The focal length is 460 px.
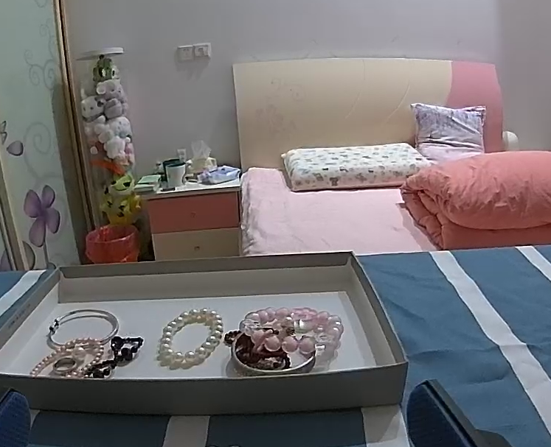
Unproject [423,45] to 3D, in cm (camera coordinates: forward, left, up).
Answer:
(229.2, -83.5, 98.6)

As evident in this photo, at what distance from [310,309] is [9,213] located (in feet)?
5.113

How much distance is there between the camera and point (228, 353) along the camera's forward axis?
363mm

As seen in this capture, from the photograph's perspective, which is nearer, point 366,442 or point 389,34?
point 366,442

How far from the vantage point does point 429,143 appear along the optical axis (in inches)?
88.75

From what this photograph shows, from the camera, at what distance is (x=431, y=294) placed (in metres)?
0.449

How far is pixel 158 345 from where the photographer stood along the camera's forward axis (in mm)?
376

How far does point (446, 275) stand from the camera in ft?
1.599

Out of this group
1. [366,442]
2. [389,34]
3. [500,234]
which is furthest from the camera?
[389,34]

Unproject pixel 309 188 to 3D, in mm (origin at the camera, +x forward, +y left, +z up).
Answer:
(1966, -147, 150)

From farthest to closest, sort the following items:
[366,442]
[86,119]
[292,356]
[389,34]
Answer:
[389,34], [86,119], [292,356], [366,442]

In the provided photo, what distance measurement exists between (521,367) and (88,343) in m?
0.369

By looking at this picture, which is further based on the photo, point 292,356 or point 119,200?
point 119,200

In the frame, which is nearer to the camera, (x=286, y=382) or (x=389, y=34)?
(x=286, y=382)

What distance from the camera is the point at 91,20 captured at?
84.46 inches

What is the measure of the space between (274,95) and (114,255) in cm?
113.3

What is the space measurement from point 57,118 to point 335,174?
1.391 m

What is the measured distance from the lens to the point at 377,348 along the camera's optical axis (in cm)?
35.2

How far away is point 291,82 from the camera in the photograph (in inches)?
89.24

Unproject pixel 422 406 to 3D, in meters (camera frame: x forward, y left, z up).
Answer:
(0.093, -0.034, -0.040)

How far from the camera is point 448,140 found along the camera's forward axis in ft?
7.313

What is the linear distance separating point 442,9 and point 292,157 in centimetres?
125.2

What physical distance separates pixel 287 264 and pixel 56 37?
7.261 ft
